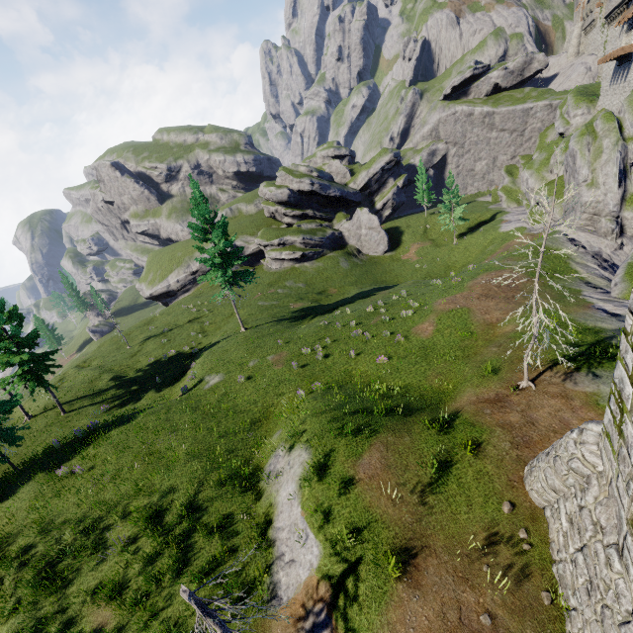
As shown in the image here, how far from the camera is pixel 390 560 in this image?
8.89m

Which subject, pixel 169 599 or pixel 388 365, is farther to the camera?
pixel 388 365

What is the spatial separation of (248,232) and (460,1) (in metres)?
81.1

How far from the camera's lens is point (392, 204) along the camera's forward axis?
208 feet

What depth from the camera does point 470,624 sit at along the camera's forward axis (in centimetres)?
773

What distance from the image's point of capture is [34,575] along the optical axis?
44.5 ft

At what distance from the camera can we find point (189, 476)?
15781 mm

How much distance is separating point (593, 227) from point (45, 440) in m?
50.9

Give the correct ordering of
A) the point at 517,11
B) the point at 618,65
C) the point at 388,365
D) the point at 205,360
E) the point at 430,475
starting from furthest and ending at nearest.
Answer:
the point at 517,11
the point at 618,65
the point at 205,360
the point at 388,365
the point at 430,475

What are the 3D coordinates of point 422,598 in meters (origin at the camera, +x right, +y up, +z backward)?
(2.80, -7.43, -8.33)

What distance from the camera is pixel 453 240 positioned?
52.7 meters

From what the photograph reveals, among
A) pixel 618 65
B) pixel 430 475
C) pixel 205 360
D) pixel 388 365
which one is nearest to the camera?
pixel 430 475

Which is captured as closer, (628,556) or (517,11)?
(628,556)

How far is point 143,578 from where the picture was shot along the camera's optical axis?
1170 cm

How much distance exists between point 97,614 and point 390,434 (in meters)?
12.8

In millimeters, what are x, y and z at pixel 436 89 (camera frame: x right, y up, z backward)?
(29188, 55134, -76875)

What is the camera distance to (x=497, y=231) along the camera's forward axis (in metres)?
43.7

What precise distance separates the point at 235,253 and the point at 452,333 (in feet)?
67.8

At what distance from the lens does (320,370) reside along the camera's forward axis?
22.0 m

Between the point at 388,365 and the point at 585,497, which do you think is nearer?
the point at 585,497

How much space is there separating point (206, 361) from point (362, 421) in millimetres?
18587

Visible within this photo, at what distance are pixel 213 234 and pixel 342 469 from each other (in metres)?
23.9

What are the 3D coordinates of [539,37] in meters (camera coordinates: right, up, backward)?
(52.23, 65.44, -74.12)
